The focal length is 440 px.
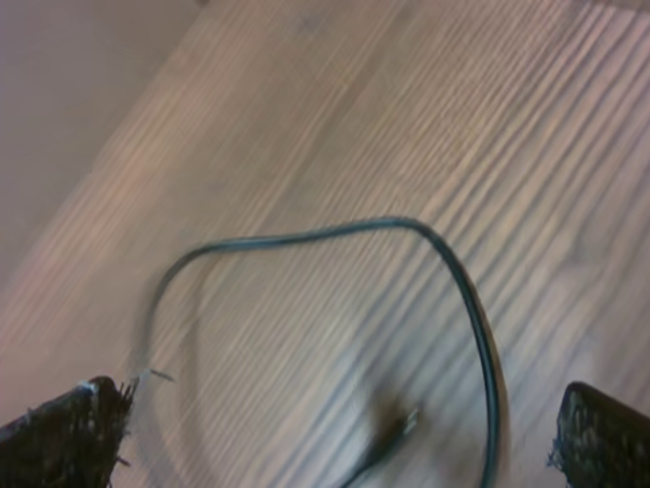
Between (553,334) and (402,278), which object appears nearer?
(553,334)

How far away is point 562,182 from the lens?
7.47 inches

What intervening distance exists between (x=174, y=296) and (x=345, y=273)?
4.35 inches

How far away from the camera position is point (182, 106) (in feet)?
1.04

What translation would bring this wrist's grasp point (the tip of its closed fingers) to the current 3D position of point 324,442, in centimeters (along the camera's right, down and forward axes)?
(-0.5, 5.6, 10.5)

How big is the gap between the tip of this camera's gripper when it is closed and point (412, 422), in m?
0.11

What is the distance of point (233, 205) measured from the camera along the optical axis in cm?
26.8

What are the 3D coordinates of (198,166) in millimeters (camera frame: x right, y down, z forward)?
(-82, -51, 291)

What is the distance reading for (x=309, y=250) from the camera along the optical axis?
235 millimetres

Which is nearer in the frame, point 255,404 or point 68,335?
point 255,404

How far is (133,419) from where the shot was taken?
0.820ft

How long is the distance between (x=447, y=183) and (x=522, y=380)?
96 millimetres

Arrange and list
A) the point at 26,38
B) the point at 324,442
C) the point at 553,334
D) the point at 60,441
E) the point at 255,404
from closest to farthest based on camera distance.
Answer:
the point at 60,441 < the point at 553,334 < the point at 324,442 < the point at 255,404 < the point at 26,38

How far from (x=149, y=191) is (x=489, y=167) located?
220 millimetres

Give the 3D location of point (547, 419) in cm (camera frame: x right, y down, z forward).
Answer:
(8.7, 6.8, 16.5)

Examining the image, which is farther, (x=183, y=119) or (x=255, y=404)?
(x=183, y=119)

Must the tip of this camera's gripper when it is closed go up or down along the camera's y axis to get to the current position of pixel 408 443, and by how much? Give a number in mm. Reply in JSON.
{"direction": "down", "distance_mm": 50}

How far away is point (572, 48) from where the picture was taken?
0.21 meters

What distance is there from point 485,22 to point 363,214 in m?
0.12

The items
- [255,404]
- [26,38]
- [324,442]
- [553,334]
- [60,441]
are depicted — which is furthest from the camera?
[26,38]

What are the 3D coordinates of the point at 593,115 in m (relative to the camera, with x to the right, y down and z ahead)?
(0.123, -0.058, 0.192)

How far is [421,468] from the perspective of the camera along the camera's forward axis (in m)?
0.18

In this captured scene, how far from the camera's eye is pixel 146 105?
33.5 cm

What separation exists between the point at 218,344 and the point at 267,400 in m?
0.04

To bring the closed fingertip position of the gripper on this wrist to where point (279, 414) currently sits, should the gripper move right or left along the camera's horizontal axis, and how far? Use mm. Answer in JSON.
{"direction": "left", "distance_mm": 27}

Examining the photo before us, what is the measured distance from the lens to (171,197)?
0.29 meters

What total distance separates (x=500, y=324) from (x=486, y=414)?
0.121 feet
